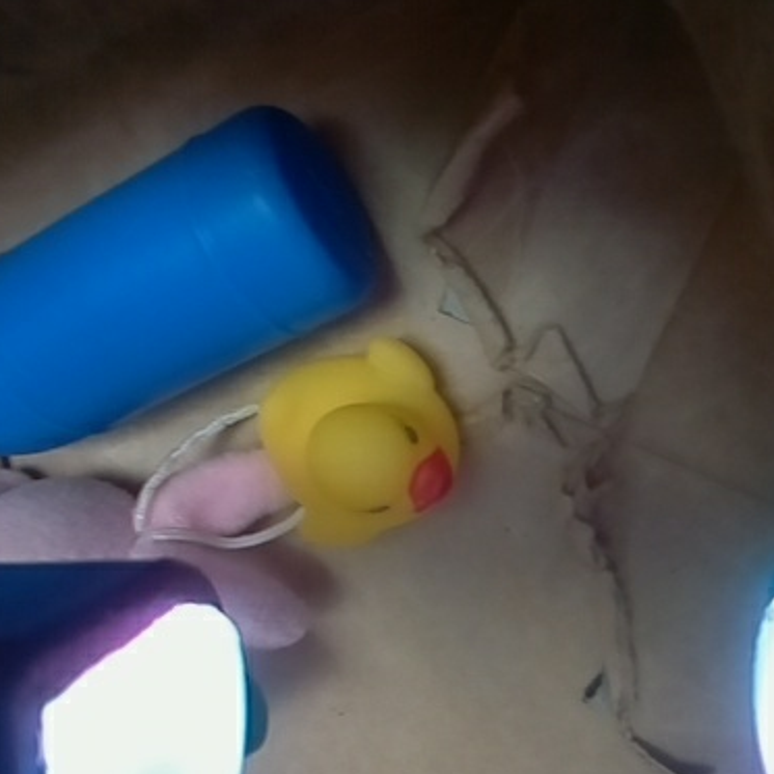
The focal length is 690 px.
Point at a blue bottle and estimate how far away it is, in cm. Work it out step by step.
Position in the image: (129, 343)
Opposite edges: (42, 232), (137, 414)
Size in the image = sqrt((137 - 42)^2 + (414 - 232)^2) = 205 px
Physical size ≈ 3.2 cm
Distance from the camera = focal length * physical size / size in the image = 690 * 3.2 / 205 = 10.8 cm
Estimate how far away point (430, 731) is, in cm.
13.6
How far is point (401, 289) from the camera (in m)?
0.124
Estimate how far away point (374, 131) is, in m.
0.120
